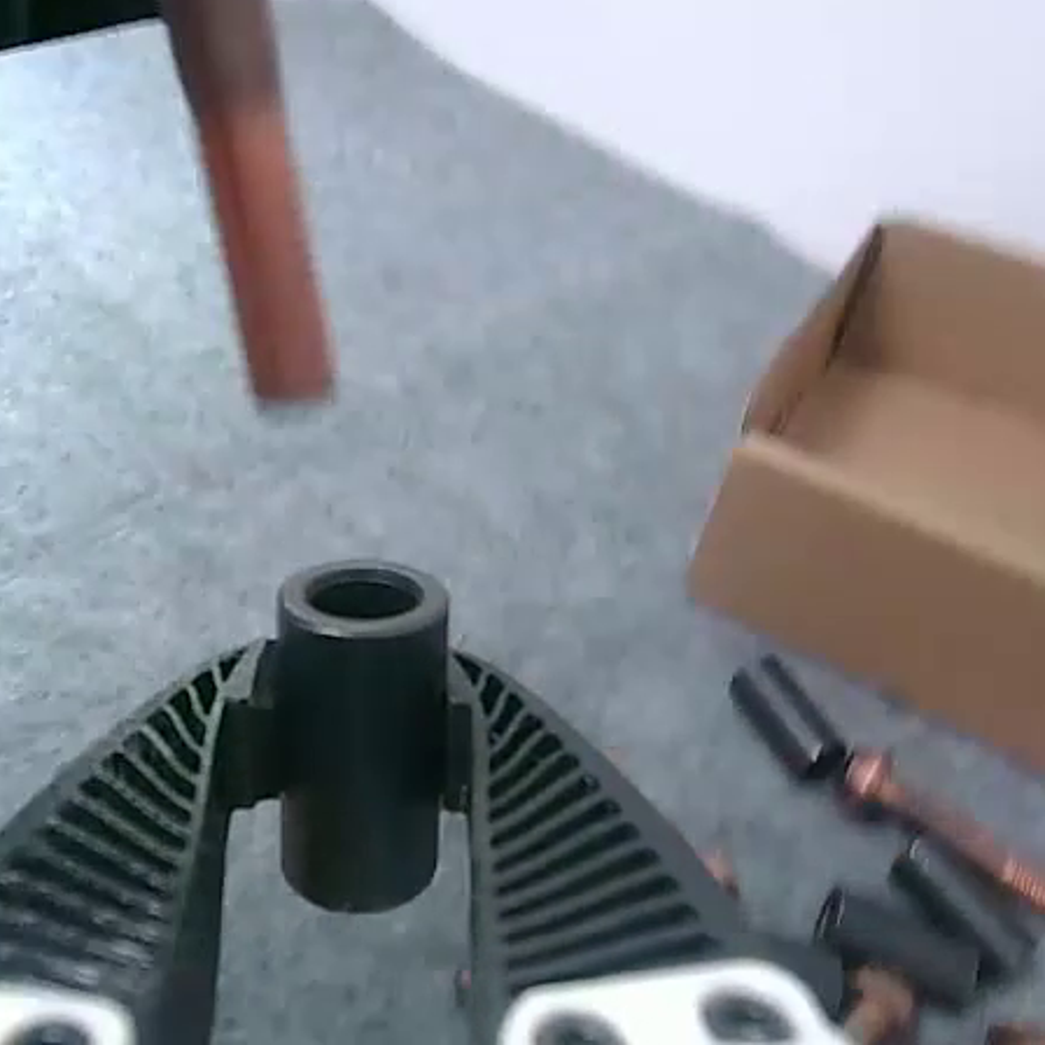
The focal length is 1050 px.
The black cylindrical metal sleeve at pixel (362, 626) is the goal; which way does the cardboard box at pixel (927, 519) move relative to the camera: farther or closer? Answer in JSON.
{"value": "closer"}

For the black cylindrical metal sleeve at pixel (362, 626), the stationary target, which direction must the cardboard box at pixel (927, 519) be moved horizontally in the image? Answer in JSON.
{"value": "left"}

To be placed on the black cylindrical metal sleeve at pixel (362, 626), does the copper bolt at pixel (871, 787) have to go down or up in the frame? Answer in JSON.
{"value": "up"}

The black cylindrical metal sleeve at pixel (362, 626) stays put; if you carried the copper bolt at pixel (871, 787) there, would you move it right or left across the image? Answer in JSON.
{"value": "left"}

